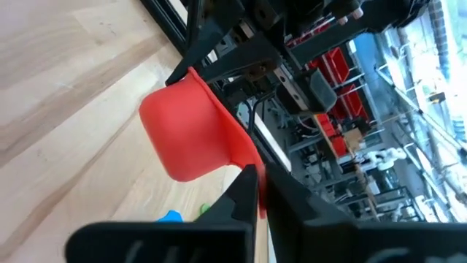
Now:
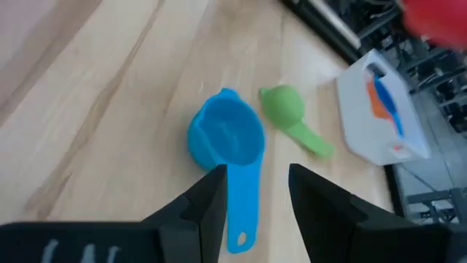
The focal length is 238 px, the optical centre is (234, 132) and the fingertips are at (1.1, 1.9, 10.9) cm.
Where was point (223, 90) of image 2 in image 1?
[169, 212]
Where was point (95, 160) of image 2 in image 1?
out of view
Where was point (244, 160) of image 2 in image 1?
out of view
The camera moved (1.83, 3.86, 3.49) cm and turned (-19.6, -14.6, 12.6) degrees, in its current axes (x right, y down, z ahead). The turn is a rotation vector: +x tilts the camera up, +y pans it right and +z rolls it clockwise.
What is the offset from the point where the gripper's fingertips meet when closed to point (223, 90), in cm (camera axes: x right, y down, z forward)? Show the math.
Match in image 1: (169, 212)
Lens distortion: small
Corrected for the turn = (169, 212) rotated by (19.6, 14.6, -12.6) degrees = (242, 132)
Shift in y = 132 − 90 = 42 px
Pixels from centre = 132 − 132 = 0 px
Depth = (focal length × move down − pixels from centre × move ahead) ÷ shift = (238 × 3.86 − 0 × 3.49) ÷ 42 = (918.68 − 0) ÷ 42 = 918.68 ÷ 42 = 21.9 cm
Right of the camera = (x − centre x) × depth ÷ focal length = (223 − 234) × 21.9 ÷ 238 = -1.0 cm
Down from the camera = (y − centre y) × depth ÷ focal length = (90 − 132) × 21.9 ÷ 238 = -3.9 cm
From the fingertips = (right, down, depth) − fingertips = (-1.0, -3.9, 21.9) − (1.1, 1.9, 10.9) = (-2.1, -5.8, 11.0) cm
Between the fingers? no
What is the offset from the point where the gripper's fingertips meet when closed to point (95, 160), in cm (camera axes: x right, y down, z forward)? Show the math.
Match in image 1: out of view, so can't triangulate
Depth by eye ≈ 16.9 cm
Right of the camera = (x − centre x) × depth ÷ focal length = (95 − 234) × 16.9 ÷ 238 = -9.9 cm
Down from the camera = (y − centre y) × depth ÷ focal length = (160 − 132) × 16.9 ÷ 238 = 2.0 cm
From the fingertips = (right, down, depth) − fingertips = (-9.9, 2.0, 16.9) − (1.1, 1.9, 10.9) = (-11.0, 0.1, 6.0) cm
Between the fingers? no
